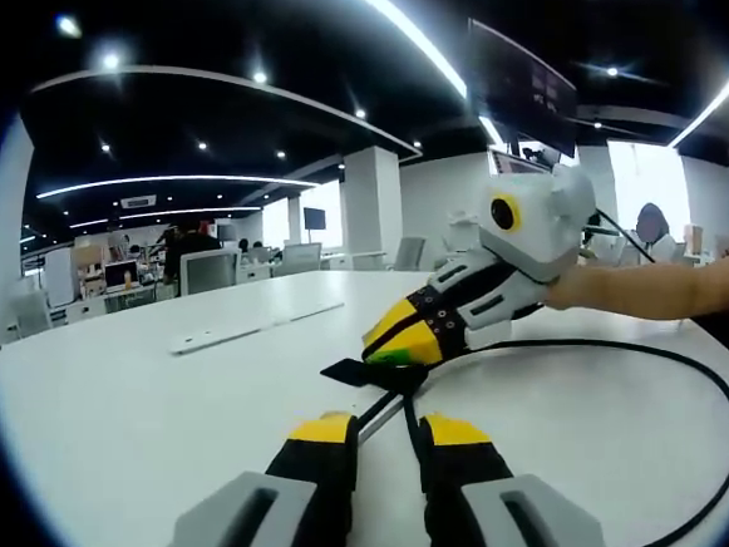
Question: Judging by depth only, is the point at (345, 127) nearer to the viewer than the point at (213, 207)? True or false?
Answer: True.

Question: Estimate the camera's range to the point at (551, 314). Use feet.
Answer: ~0.9 ft.

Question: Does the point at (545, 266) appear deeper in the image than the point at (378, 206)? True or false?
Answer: False.

